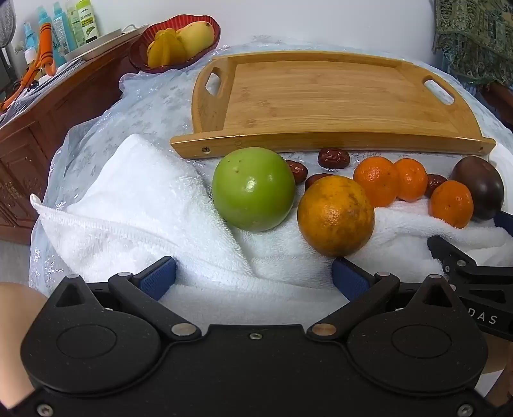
[request] Tell me the coordinates of the green apple in the camera's frame of reference, where the axes are x right, y down, z forward, in m.
[reply] (-0.001, -0.007, 0.143)
